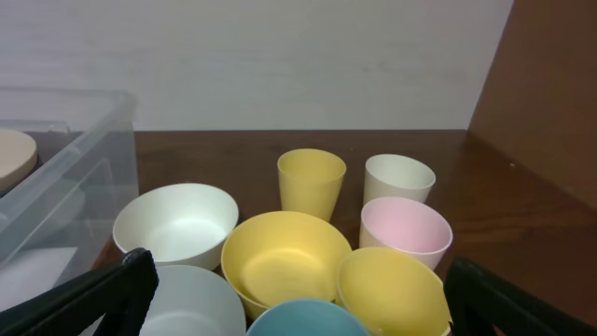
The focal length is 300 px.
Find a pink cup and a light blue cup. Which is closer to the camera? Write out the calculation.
Pink cup: pixel (405, 227), depth: about 30.7 cm
Light blue cup: pixel (303, 316), depth: about 19.4 cm
Depths: 19.4 < 30.7
Closer: light blue cup
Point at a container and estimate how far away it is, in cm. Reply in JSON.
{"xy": [61, 208], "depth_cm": 24.2}
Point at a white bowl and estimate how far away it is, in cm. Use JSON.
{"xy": [179, 219], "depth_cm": 35.6}
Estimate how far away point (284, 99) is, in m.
0.60
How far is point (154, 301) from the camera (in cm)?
25.3
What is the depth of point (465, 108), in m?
0.69
